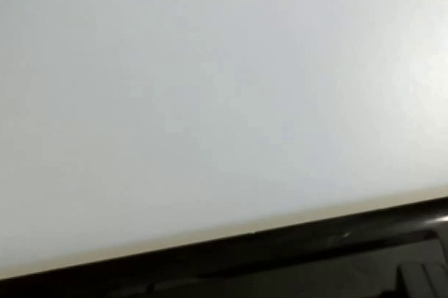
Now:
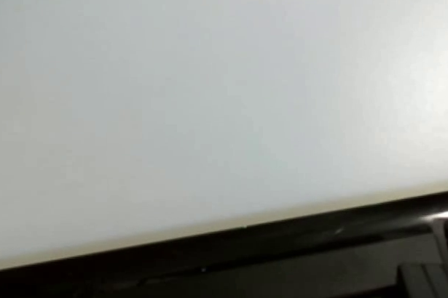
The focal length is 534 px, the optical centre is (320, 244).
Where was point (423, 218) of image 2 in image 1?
[429, 222]
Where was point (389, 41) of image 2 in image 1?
[395, 42]
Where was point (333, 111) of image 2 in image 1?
[339, 114]
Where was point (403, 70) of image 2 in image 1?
[409, 72]
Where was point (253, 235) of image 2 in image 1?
[260, 242]
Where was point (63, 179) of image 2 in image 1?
[71, 185]
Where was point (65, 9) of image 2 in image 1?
[70, 12]
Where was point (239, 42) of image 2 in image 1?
[244, 44]
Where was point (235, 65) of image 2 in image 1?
[241, 68]
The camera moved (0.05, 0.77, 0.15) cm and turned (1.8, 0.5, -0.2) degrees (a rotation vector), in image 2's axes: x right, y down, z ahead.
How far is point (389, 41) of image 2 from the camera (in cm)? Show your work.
In image 1: (395, 42)
Lens distortion: small
Without the rotation = (395, 42) rotated by (-1.8, -0.5, 0.2) degrees = (390, 61)
Shift in y = 61 - 41 = 20 px
Pixels from centre = 61 - 244 = -183 px
Depth = (focal length · move down - pixels from centre · move ahead) / shift = (534 · 0.77 - (-183) · 0.15) / 20 = (411.18 - (-27.45)) / 20 = 438.63 / 20 = 21.9 cm
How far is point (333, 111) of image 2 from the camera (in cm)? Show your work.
In image 1: (339, 114)
Lens distortion: small
Without the rotation = (339, 114) rotated by (-1.8, -0.5, 0.2) degrees = (335, 132)
Shift in y = 132 - 111 = 21 px
Pixels from centre = 132 - 244 = -112 px
Depth = (focal length · move down - pixels from centre · move ahead) / shift = (534 · 0.77 - (-112) · 0.15) / 21 = (411.18 - (-16.8)) / 21 = 427.98 / 21 = 20.4 cm
